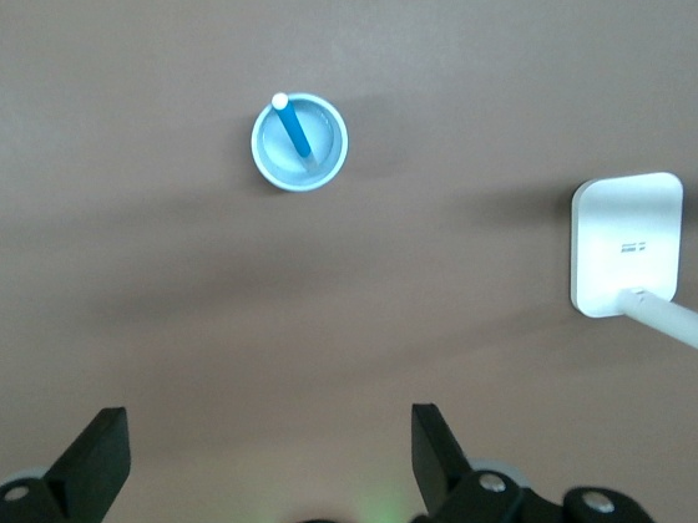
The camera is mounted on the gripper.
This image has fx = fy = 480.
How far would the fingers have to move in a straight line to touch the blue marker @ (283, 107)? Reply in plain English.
The gap from the gripper tips to the blue marker @ (283, 107) is around 320mm.
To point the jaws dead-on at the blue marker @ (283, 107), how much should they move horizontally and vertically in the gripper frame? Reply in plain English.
The alignment correction needed for the blue marker @ (283, 107) in the end effector's frame is 3mm to the left and 146mm up.
